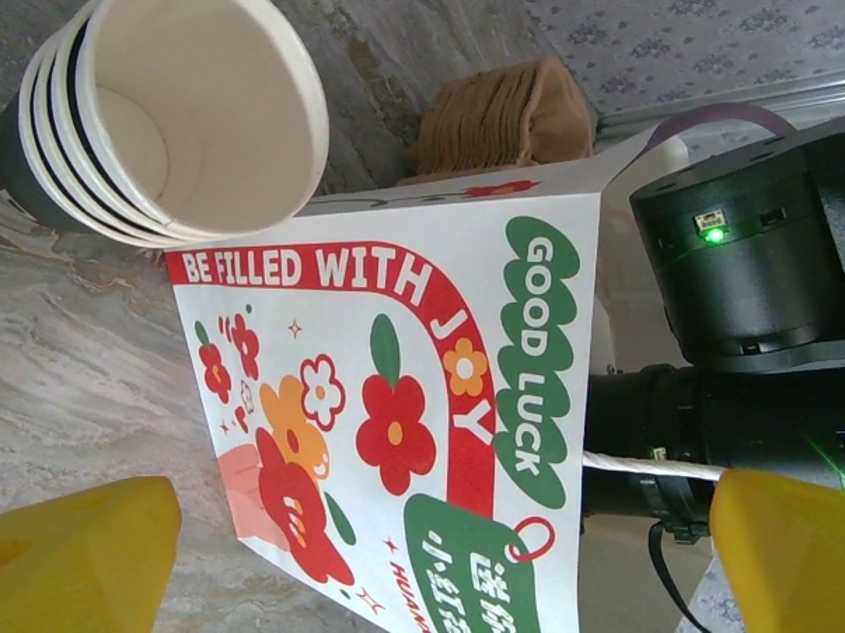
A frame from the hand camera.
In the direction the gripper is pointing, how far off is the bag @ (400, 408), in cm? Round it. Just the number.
11
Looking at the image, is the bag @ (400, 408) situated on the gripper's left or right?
left
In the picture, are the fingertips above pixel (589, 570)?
yes
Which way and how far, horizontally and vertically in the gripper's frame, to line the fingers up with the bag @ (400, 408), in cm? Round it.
2 left and 6 down
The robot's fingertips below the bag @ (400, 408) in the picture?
yes
